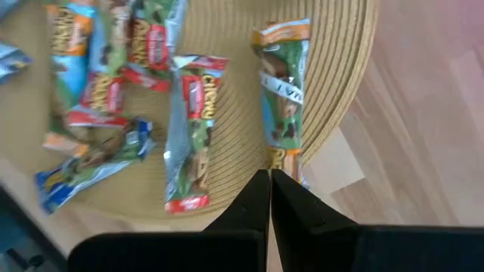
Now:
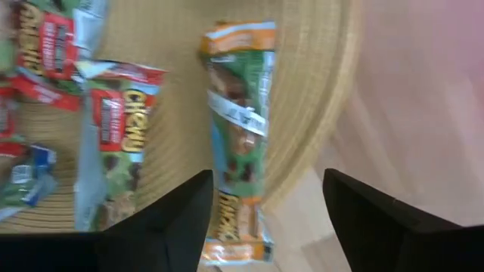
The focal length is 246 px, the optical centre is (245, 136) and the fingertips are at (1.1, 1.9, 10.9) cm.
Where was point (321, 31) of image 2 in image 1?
[345, 21]
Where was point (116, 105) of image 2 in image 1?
[198, 86]
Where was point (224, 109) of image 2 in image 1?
[273, 85]
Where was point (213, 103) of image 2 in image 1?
[264, 81]
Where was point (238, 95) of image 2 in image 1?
[283, 74]
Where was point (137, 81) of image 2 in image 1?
[209, 68]
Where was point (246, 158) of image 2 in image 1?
[290, 120]
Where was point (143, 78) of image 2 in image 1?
[213, 65]
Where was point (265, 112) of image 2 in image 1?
[303, 87]
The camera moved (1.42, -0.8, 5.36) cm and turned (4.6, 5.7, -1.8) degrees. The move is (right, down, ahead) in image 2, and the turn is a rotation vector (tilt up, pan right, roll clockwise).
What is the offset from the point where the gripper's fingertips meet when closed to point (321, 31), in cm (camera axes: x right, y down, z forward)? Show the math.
Match in image 1: (345, 21)
Lens distortion: small
With the camera's turn undone = (345, 21) rotated by (-4.6, -5.7, 1.8) degrees = (318, 50)
Parallax in y = 50 - 31 = 19 px
Pixels from centre = 50 - 136 = -86 px
Depth = (focal length × move down - pixels from centre × move ahead) / parallax = (246 × (-0.8) - (-86) × 5.36) / 19 = (-196.8 - (-460.96)) / 19 = 264.16 / 19 = 13.9 cm
Right of the camera = (x - centre x) × depth / focal length = (321 - 245) × 13.9 / 246 = 4.3 cm
Down from the camera = (y - centre y) × depth / focal length = (31 - 136) × 13.9 / 246 = -5.9 cm
From the fingertips = (right, down, depth) - fingertips = (4.3, -5.9, 13.9) - (1.1, 1.9, 10.9) = (3.2, -7.8, 3.0) cm
Between the fingers? no
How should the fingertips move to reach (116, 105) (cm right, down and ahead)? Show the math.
Match in image 1: (198, 86)
Lens distortion: small
With the camera's turn undone = (198, 86) rotated by (-4.6, -5.7, 1.8) degrees = (174, 104)
Parallax in x = 174 - 116 = 58 px
Pixels from centre = 174 - 245 = -71 px
Depth = (focal length × move right - pixels from centre × move ahead) / parallax = (246 × 1.42 - (-71) × 5.36) / 58 = (349.32 - (-380.56)) / 58 = 729.88 / 58 = 12.6 cm
Right of the camera = (x - centre x) × depth / focal length = (116 - 245) × 12.6 / 246 = -6.6 cm
Down from the camera = (y - centre y) × depth / focal length = (105 - 136) × 12.6 / 246 = -1.6 cm
From the fingertips = (right, down, depth) - fingertips = (-6.6, -1.6, 12.6) - (1.1, 1.9, 10.9) = (-7.7, -3.5, 1.7) cm
Between the fingers? no
